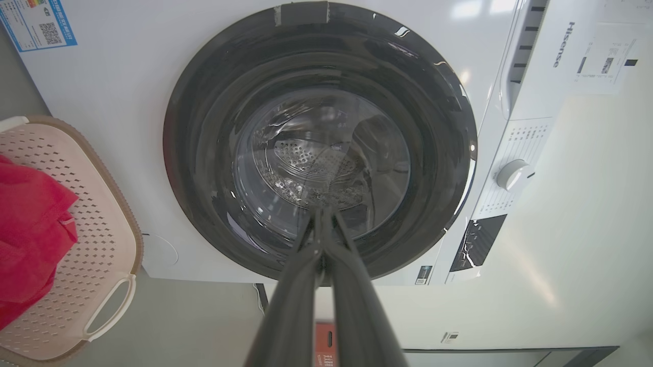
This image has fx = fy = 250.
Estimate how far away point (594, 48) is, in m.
0.342
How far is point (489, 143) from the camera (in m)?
0.420
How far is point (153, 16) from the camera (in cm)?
33.1
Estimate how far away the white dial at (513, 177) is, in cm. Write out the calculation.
Real span ≈ 5.7 cm
Endpoints: (505, 189), (525, 161)
Span in pixels = sqrt((525 - 505)^2 + (189 - 161)^2) = 34 px
Depth = focal length * real span / span in pixels = 250 * 5.7 / 34 = 41.9 cm
